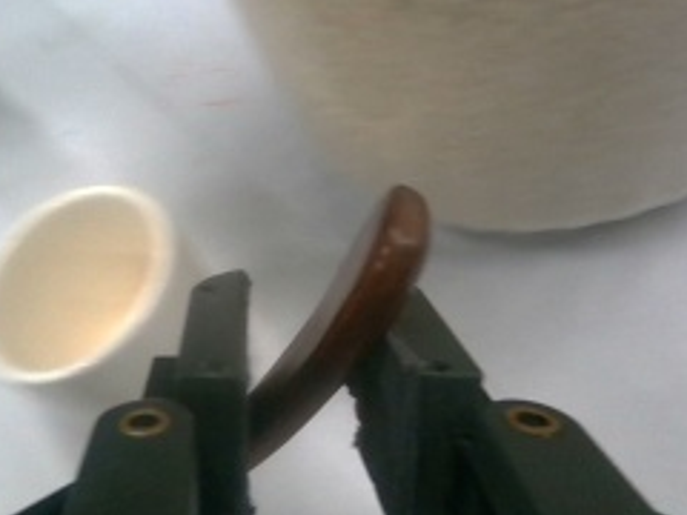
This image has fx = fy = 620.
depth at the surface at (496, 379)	18.9 cm.
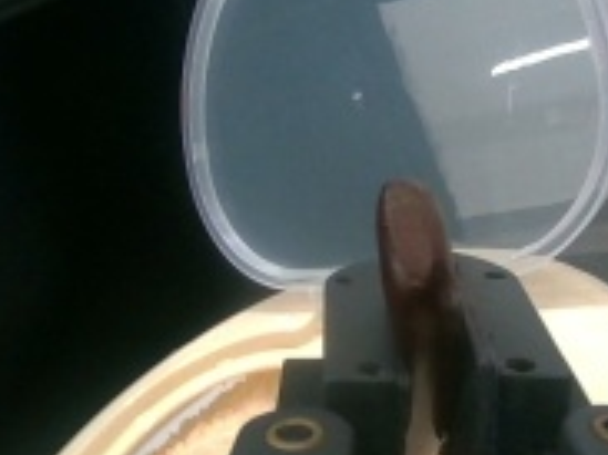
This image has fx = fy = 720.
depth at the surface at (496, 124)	19.3 cm.
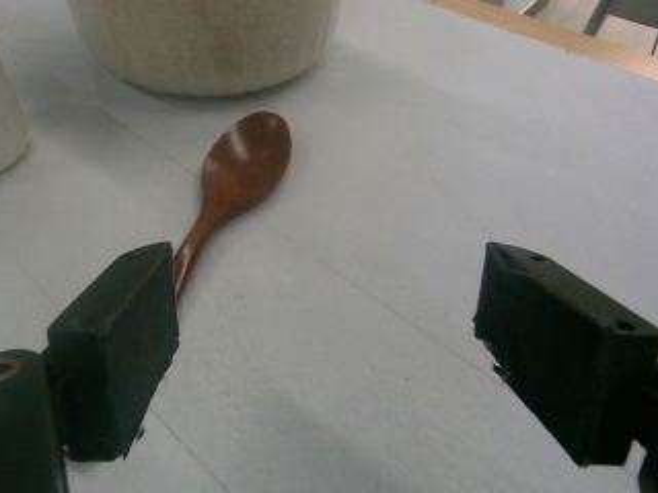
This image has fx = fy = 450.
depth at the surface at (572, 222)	23.6 cm.
